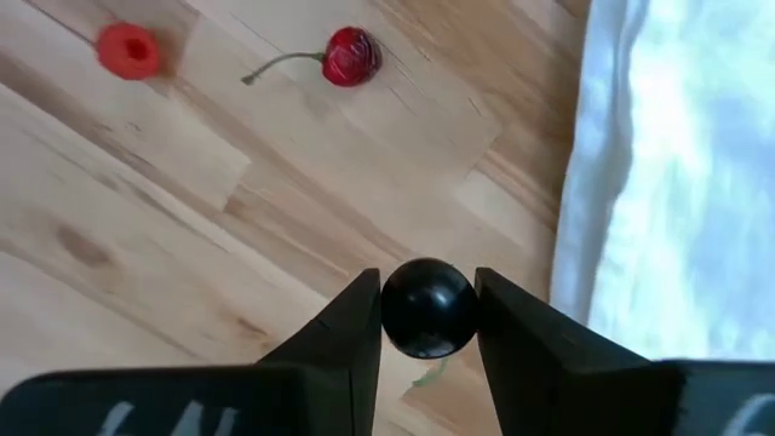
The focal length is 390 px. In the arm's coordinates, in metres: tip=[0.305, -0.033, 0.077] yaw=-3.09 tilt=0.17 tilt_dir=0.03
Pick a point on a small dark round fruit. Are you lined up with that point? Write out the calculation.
Small dark round fruit: pixel (429, 294)
Where the gripper would land: (433, 285)
Error right in the image ≈ 0.000 m
Error up in the image ≈ 0.007 m (measured parallel to the ground, though from here the point appears below the landing spot)
Image right, in the arm's axes = (cos(yaw), sin(yaw)) = (cos(-3.09), sin(-3.09)) = (-0.999, -0.052)
Image up, in the arm's axes = (-sin(yaw), cos(yaw)) = (0.052, -0.999)
Move = error right × image right + error up × image up = 0.000 × (-0.999, -0.052) + 0.007 × (0.052, -0.999) = (0.000, -0.007) m
New position = tip + move = (0.305, -0.033) + (0.000, -0.007) = (0.305, -0.040) m
Length of the move = √(0.000² + (-0.007)²) = 0.007 m
Lined up (within 0.02 m)? 0.007 < 0.02, so yes
